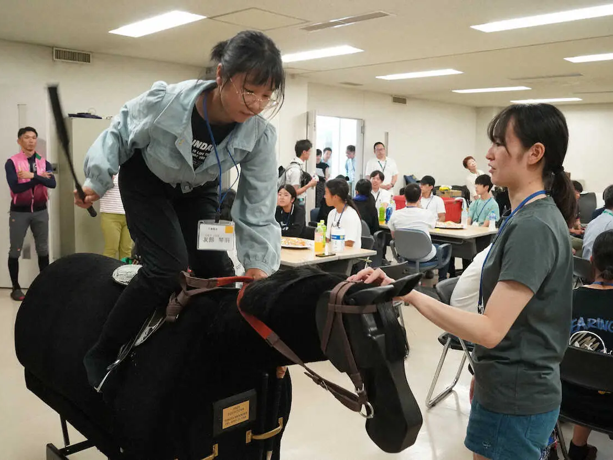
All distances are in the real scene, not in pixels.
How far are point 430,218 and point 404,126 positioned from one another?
8022 millimetres

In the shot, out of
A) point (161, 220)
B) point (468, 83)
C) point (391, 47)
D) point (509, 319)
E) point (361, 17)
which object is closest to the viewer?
point (509, 319)

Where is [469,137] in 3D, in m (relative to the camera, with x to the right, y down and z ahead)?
(4.86, -2.75, 16.39)

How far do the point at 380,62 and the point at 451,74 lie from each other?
1.84 m

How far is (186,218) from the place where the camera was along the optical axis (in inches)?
79.0

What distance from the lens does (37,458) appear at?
2858 mm

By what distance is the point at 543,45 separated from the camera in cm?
731

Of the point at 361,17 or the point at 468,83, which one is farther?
the point at 468,83

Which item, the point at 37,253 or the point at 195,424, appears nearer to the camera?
the point at 195,424

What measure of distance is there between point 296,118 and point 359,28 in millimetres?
3907

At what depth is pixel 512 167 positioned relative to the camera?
1625mm

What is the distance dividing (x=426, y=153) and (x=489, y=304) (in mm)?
13627

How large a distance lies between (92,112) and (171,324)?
707 cm

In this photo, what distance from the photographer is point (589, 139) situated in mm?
15206

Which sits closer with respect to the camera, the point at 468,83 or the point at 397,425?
the point at 397,425

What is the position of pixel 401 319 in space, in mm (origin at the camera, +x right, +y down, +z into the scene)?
(494, 463, 2850)

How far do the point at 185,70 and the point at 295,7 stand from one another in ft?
13.2

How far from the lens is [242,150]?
1827mm

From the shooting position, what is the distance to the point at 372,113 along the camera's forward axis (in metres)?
12.9

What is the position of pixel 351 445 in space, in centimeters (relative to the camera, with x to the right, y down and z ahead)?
(25, 121, 306)

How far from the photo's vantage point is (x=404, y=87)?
12.0 metres

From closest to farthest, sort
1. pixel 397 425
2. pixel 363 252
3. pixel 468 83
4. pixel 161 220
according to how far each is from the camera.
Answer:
pixel 397 425, pixel 161 220, pixel 363 252, pixel 468 83

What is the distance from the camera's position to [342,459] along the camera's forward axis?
2917mm
